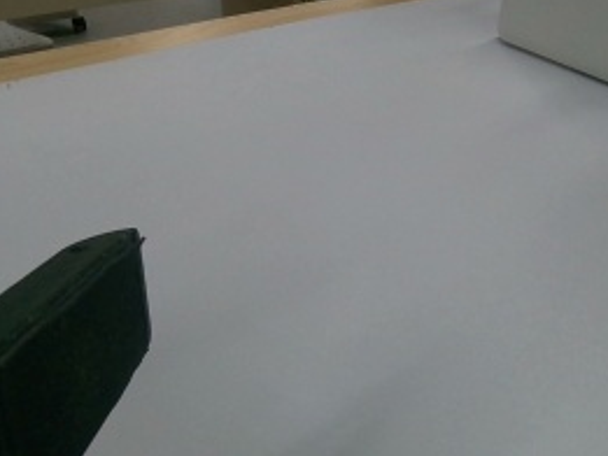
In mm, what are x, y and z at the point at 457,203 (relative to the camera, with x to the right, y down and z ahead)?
(80, -13, 258)

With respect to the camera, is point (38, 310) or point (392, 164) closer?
point (38, 310)

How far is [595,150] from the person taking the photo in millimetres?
301

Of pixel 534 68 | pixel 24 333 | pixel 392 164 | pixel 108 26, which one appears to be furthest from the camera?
pixel 108 26

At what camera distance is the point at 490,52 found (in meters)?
0.419

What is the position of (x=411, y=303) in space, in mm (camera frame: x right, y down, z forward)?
(44, 31, 207)

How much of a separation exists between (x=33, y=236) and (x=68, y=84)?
156 mm

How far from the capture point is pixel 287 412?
6.71 inches

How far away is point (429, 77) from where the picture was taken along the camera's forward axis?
37.4cm

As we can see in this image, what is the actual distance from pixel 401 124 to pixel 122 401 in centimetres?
22.9

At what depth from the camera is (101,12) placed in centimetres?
200.1

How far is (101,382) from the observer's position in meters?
0.079

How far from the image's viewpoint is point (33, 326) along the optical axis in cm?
6.5

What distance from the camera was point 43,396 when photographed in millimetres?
66

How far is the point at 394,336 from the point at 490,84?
0.252 metres

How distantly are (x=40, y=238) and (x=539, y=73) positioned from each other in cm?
36.5

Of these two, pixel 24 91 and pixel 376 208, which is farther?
pixel 24 91

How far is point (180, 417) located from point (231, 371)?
2.3cm

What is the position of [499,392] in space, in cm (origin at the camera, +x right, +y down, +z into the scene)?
(7.0, 5.8, 17.6)

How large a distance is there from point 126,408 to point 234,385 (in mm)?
35

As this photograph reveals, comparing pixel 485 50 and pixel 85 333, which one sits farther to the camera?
pixel 485 50

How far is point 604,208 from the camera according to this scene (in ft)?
0.845

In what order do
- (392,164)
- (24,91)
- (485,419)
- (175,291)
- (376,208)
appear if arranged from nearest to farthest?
(485,419)
(175,291)
(376,208)
(392,164)
(24,91)
